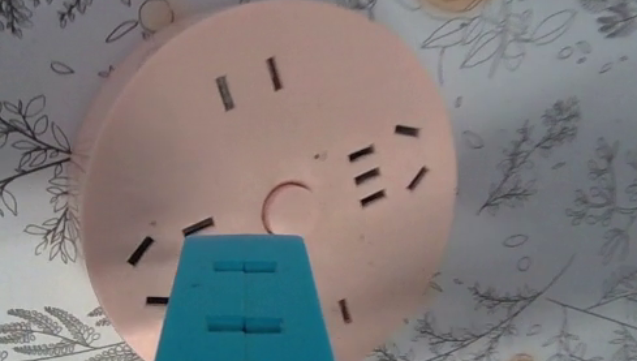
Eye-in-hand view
<question>Determine the distance from the spot at column 77, row 48 to the spot at column 521, row 137.
A) 15.2 cm B) 28.5 cm</question>
<answer>A)</answer>
<question>Please compute the straight-line distance between the spot at column 76, row 95 and the spot at column 291, row 179.
A) 14.1 cm B) 21.8 cm C) 9.1 cm D) 5.8 cm</question>
<answer>D)</answer>
<question>the depth at the spot at column 353, row 339?
A) 126.2 cm B) 15.7 cm C) 31.5 cm D) 63.0 cm</question>
<answer>B)</answer>
<question>Estimate depth: the spot at column 154, row 214.
A) 7.4 cm B) 33.7 cm C) 20.4 cm D) 12.3 cm</question>
<answer>D)</answer>
<question>Compute the depth of the spot at column 521, row 137 in camera coordinates.
A) 9.6 cm B) 21.0 cm</question>
<answer>B)</answer>
<question>How far from the camera would you say the spot at column 455, row 64 is?
A) 13.3 cm B) 19.1 cm C) 9.2 cm</question>
<answer>B)</answer>
